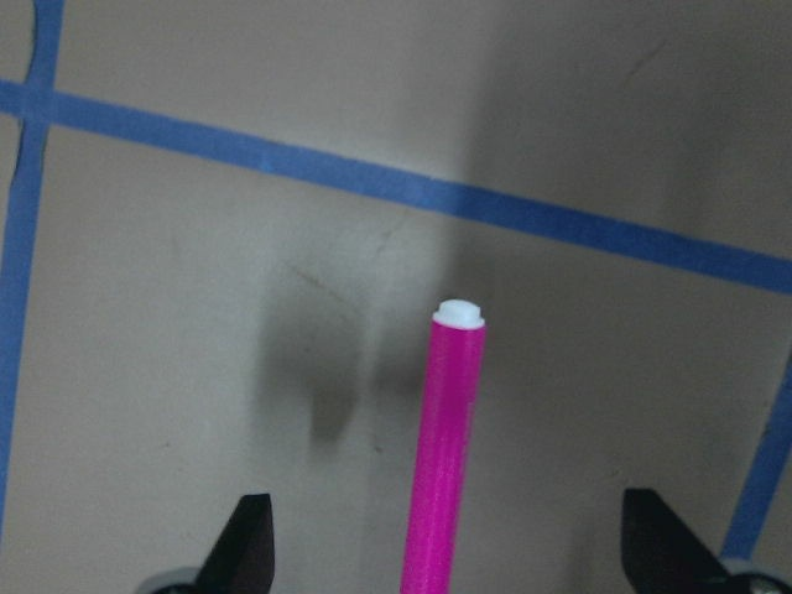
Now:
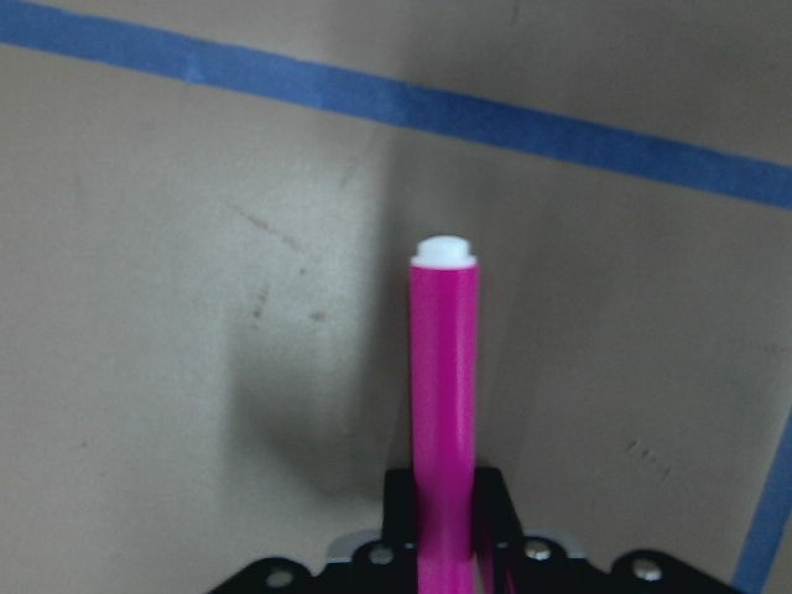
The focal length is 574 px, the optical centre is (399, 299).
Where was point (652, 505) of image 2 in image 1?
hidden
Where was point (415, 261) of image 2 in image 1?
[435, 317]
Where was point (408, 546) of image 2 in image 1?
on the gripper
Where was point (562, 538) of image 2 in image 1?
on the gripper
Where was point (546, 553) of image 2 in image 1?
on the gripper
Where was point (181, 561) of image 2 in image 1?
hidden
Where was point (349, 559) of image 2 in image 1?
on the gripper
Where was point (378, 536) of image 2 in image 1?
on the gripper
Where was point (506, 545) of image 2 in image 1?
on the gripper
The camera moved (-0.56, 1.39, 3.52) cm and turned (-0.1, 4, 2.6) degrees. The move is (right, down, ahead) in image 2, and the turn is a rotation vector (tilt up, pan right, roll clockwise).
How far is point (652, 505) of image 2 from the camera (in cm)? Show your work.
Same point in image 1: hidden, so can't triangulate
Depth ≈ 15.9 cm
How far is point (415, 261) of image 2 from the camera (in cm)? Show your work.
Same point in image 1: (435, 317)
Lens distortion: small
Without the rotation = (435, 317) rotated by (0.1, -4, -2.6) degrees = (396, 315)
Shift in y = 315 - 261 = 54 px
Pixels from centre = 315 - 299 = 16 px
Depth = (focal length × move down - pixels from centre × move ahead) / shift = (574 × 1.39 - 16 × 3.52) / 54 = (797.86 - 56.32) / 54 = 741.54 / 54 = 13.7 cm
